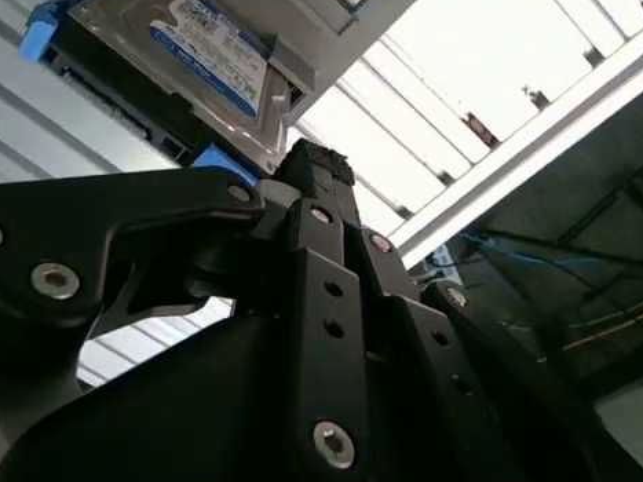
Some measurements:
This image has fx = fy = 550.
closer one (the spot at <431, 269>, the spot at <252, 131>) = the spot at <252, 131>
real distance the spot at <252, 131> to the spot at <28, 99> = 0.2 m
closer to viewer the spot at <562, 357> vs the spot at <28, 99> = the spot at <28, 99>
